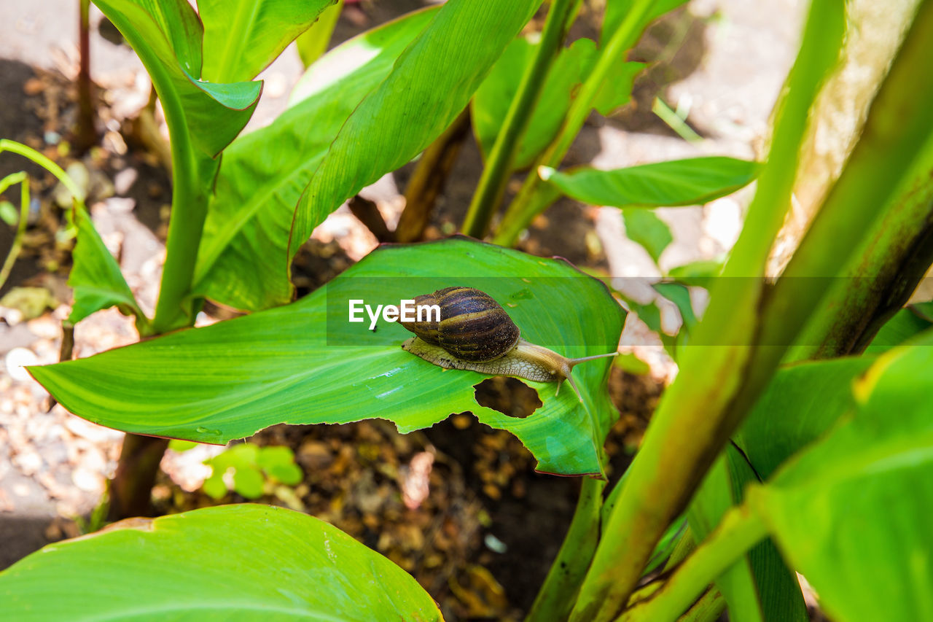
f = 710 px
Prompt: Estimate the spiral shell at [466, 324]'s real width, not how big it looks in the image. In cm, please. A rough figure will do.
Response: About 3 centimetres.

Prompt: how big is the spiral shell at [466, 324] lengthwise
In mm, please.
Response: About 45 millimetres.

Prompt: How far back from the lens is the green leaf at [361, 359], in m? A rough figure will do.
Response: About 0.29 metres.

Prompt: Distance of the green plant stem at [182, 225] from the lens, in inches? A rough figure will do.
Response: About 12 inches.

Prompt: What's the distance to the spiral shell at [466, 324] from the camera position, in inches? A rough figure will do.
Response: About 11 inches.

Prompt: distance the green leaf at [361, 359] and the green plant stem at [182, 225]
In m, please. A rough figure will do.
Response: About 0.10 metres.

